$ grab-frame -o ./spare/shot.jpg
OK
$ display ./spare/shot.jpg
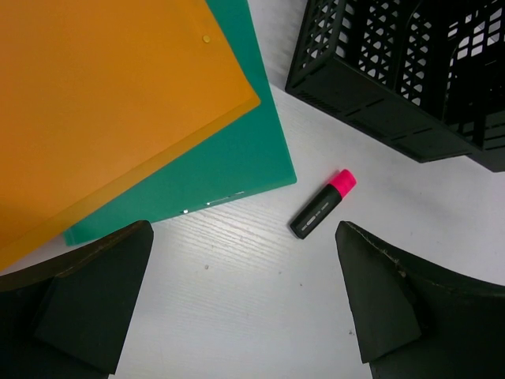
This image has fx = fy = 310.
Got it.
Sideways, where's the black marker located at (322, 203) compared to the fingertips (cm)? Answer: Right: 8.5 centimeters
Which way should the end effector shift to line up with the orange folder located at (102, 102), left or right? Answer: Left
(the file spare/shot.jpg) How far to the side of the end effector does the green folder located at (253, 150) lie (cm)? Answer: Right: 0.4 centimeters
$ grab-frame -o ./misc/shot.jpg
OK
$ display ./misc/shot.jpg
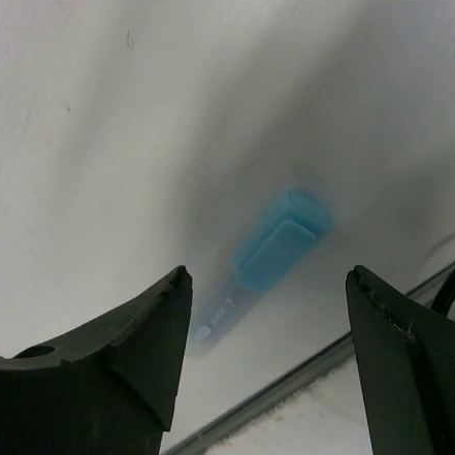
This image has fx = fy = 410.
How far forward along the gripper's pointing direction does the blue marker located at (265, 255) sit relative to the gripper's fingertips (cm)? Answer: 1.0 centimeters
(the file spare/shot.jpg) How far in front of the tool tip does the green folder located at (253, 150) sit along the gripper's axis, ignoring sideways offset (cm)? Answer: 16.7 centimeters
